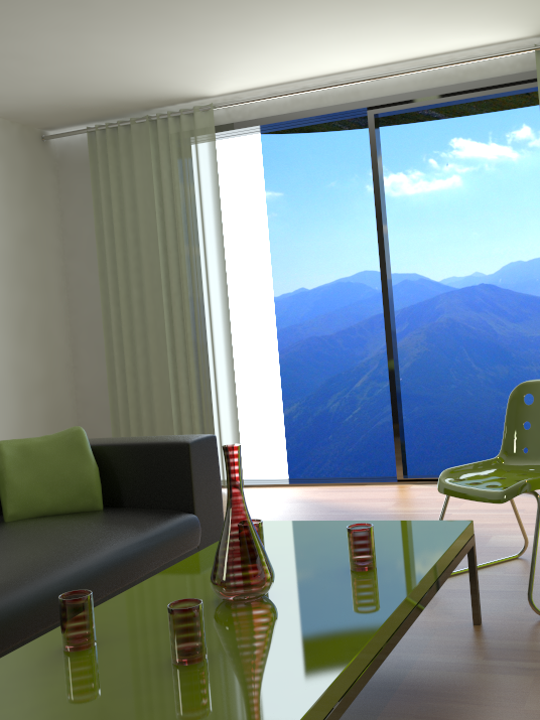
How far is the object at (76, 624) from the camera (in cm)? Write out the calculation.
Endpoints: (75, 589), (80, 650)
Physical size ≈ 14.0 cm
Apparent size = √((80 − 75)² + (650 − 589)²) = 61 px
Focal length ≈ 890 px
Distance from the camera = focal length × physical size ÷ apparent size = 890 × 14.0 ÷ 61 = 204.3 cm
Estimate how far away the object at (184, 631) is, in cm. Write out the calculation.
Endpoints: (185, 598), (190, 665)
Physical size ≈ 14.3 cm
Apparent size = √((190 − 185)² + (665 − 598)²) = 67 px
Distance from the camera = focal length × physical size ÷ apparent size = 890 × 14.3 ÷ 67 = 190.0 cm
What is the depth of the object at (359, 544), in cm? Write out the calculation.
Endpoints: (359, 522), (364, 571)
Physical size ≈ 13.8 cm
Apparent size = √((364 − 359)² + (571 − 522)²) = 49 px
Distance from the camera = focal length × physical size ÷ apparent size = 890 × 13.8 ÷ 49 = 250.7 cm
